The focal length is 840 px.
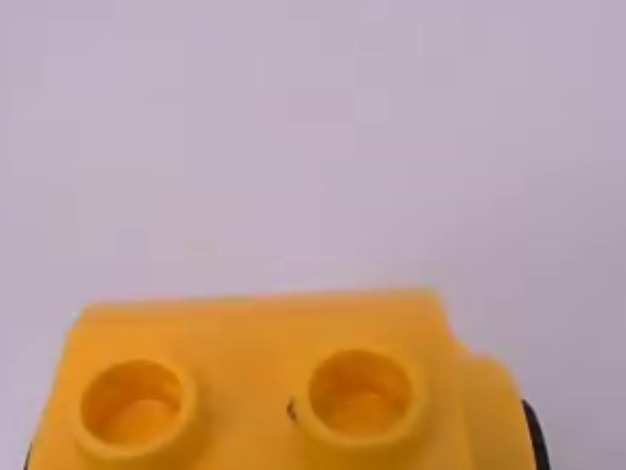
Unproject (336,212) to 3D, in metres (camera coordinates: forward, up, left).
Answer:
(0.203, 0.005, -0.006)

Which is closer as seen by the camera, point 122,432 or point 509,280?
point 122,432

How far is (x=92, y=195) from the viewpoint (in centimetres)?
20.2

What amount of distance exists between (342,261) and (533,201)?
0.163 ft

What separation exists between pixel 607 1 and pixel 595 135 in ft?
0.150

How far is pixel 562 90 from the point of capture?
0.222m

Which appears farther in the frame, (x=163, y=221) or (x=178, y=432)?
(x=163, y=221)

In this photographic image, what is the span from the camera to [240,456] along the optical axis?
73mm

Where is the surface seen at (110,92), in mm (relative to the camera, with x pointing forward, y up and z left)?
(215, 36, 52)

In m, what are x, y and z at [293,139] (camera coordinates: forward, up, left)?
(0.211, 0.024, 0.005)

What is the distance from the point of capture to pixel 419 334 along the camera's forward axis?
82 millimetres

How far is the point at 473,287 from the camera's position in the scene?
7.71 inches

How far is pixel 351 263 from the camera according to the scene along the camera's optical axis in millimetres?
197

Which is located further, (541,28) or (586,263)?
(541,28)

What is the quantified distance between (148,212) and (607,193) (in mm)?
112

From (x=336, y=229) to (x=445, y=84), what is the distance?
0.052 meters

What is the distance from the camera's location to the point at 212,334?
82mm

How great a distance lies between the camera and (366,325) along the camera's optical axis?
0.271ft

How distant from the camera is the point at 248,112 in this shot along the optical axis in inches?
8.45

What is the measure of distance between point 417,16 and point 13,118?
110 mm

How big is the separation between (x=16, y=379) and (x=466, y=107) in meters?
0.128

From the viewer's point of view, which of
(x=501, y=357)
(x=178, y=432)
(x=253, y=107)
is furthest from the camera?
(x=253, y=107)

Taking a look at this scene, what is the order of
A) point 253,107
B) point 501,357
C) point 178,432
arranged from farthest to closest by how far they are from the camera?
point 253,107 > point 501,357 > point 178,432
